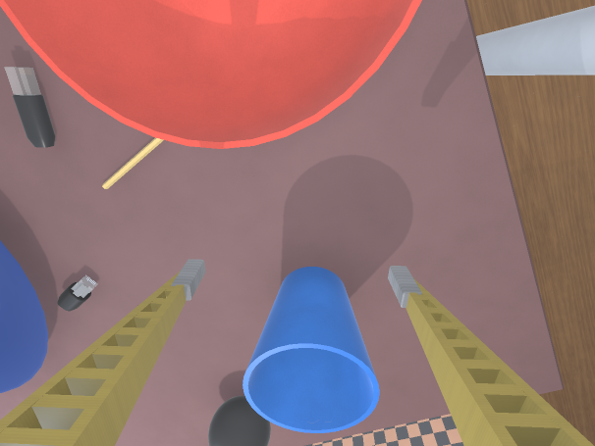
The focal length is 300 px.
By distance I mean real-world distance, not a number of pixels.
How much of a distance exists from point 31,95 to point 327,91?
0.578 feet

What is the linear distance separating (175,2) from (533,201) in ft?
4.37

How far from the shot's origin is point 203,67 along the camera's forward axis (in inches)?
6.33

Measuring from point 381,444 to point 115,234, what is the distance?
1.584 feet

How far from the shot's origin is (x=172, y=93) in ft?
0.50

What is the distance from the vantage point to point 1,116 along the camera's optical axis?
0.19 metres

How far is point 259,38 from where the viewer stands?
0.16 metres

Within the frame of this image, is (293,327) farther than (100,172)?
No

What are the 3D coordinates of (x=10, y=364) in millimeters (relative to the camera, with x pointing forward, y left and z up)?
(277, 269, -133)

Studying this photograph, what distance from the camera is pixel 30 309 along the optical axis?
0.24m

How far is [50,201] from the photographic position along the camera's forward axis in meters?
0.22

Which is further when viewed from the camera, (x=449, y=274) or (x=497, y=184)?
(x=449, y=274)

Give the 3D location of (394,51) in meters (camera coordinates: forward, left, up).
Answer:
(0.162, -0.052, 0.092)

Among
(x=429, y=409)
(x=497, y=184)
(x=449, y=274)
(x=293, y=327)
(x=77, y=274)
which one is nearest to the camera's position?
(x=293, y=327)

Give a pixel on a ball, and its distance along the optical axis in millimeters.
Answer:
[238,430], 254 millimeters

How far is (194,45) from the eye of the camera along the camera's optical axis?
161 millimetres

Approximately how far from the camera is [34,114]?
0.584ft

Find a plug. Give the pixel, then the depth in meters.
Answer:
(30, 106), 0.176 meters

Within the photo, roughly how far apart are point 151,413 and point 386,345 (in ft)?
0.86

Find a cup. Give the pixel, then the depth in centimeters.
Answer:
[311, 373], 20.6 centimeters
